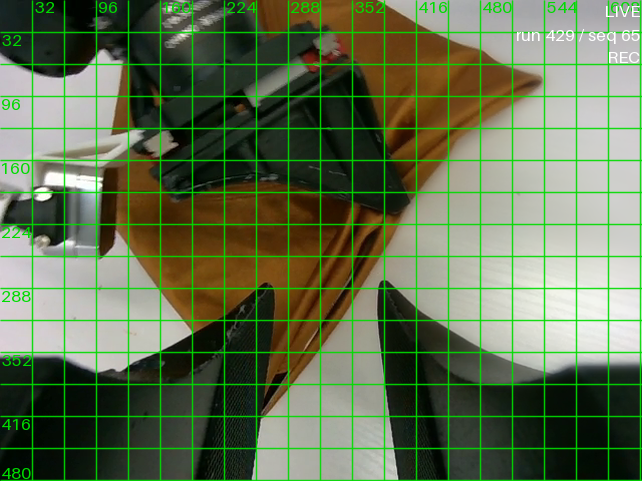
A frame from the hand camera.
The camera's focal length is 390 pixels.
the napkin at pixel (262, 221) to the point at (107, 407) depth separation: 21 centimetres
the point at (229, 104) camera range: 16 centimetres
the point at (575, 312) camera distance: 19 centimetres
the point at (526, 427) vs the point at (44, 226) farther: the point at (44, 226)
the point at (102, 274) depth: 29 centimetres
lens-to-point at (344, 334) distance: 22 centimetres
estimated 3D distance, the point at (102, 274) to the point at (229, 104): 20 centimetres
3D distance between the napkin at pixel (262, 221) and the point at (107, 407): 22 centimetres
